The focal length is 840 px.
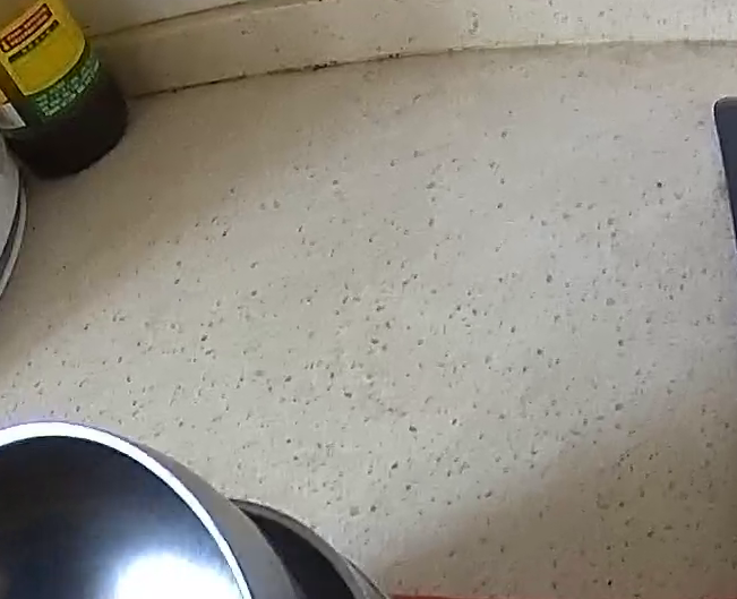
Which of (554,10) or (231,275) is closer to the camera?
(231,275)

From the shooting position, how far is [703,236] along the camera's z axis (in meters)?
0.306

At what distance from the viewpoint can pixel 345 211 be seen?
1.185ft

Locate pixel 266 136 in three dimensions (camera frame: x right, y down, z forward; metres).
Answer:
(-0.048, -0.082, 0.412)

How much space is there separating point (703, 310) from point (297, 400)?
0.492 ft

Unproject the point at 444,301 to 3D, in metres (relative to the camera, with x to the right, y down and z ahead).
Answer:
(0.028, 0.000, 0.314)

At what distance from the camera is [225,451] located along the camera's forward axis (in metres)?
0.294

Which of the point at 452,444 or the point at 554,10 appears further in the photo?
the point at 554,10

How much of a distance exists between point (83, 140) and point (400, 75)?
16.8 centimetres

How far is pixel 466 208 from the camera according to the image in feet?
1.129

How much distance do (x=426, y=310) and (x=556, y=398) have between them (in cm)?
6.2

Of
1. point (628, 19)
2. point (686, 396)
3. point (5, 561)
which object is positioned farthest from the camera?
point (628, 19)

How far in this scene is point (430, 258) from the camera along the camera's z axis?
13.03 inches

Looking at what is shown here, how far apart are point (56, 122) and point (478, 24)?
0.218m

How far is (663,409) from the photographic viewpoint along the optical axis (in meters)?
0.263

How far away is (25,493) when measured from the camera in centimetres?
15.3

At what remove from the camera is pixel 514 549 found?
0.245m

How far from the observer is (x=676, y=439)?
25.5 cm

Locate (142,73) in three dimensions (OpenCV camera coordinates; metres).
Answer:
(-0.124, -0.133, 0.459)

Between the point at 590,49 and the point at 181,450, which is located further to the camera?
the point at 590,49

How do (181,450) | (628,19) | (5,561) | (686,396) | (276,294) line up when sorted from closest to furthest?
(5,561), (686,396), (181,450), (276,294), (628,19)

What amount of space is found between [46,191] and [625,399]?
0.323m

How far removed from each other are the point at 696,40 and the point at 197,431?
0.984 feet
